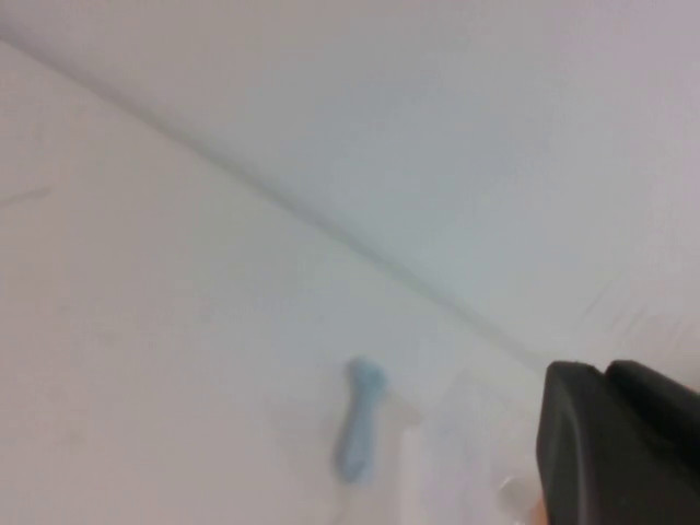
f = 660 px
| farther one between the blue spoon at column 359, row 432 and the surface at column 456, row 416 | The surface at column 456, row 416. |
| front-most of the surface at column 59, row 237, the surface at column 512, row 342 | The surface at column 59, row 237. |
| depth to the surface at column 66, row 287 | 0.438 metres. |
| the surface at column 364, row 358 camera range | 0.566 metres. |
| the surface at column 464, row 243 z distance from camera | 0.692 metres. |
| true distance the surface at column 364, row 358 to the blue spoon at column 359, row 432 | 0.107 metres. |
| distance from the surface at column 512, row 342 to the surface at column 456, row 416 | 0.206 metres. |
